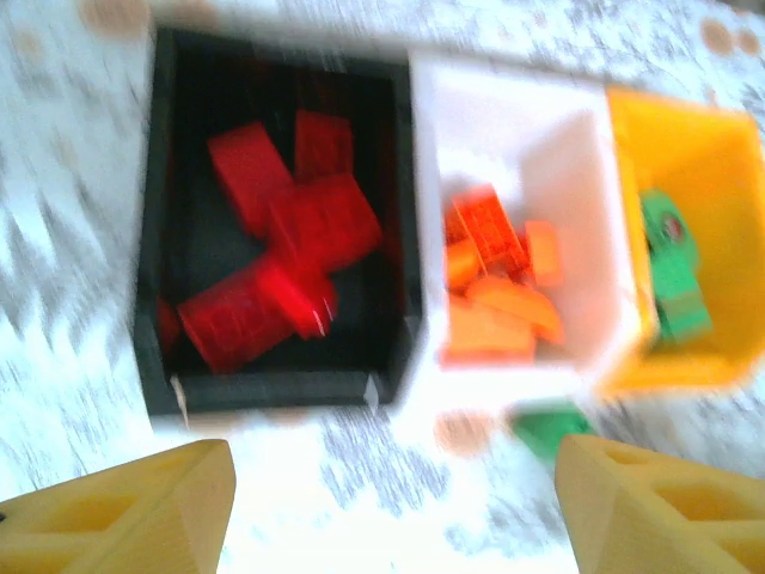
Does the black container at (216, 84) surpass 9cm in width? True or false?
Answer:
true
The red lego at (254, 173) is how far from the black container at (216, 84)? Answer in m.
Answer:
Close to 0.049m.
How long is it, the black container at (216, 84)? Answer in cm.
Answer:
17.3cm, roughly.
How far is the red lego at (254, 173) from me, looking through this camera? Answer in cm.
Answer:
24.6cm from the camera.
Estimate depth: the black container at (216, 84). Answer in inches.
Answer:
Looks like 9.5in.
